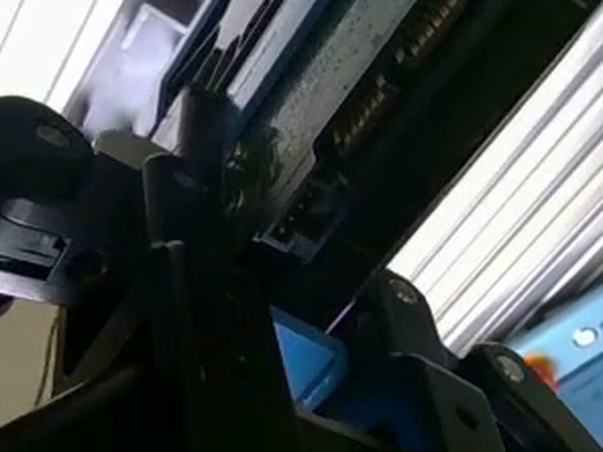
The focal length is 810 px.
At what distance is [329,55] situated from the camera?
13.0cm

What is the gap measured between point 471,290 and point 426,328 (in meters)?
0.509

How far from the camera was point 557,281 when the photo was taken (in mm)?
624

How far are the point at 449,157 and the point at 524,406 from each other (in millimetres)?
37

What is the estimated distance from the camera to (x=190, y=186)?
0.392 ft

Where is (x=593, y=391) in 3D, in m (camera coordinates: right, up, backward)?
(0.223, -0.127, -0.644)

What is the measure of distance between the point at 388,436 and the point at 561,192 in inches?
20.02

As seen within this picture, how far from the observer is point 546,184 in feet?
1.892

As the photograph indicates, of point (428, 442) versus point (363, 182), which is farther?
point (363, 182)

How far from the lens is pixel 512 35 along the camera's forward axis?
0.113 m

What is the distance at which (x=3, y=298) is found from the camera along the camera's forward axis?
0.343ft

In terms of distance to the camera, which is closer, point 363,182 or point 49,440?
point 49,440

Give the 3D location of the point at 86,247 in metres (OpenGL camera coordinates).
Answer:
(-0.030, -0.003, -0.110)

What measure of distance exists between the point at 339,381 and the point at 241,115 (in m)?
0.051

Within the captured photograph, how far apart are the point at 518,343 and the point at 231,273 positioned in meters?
0.542

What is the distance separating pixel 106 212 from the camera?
11.1 centimetres

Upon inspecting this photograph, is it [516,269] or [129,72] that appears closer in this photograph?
[129,72]

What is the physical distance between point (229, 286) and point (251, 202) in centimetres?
3.5

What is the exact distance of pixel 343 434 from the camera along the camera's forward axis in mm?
97

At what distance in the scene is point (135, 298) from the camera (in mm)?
99

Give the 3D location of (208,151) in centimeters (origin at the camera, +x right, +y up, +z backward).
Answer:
(-1.6, 1.2, -13.3)

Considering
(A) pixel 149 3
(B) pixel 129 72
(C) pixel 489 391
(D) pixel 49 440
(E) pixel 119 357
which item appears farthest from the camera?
(B) pixel 129 72

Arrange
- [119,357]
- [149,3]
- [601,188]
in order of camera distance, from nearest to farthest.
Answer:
[119,357], [149,3], [601,188]
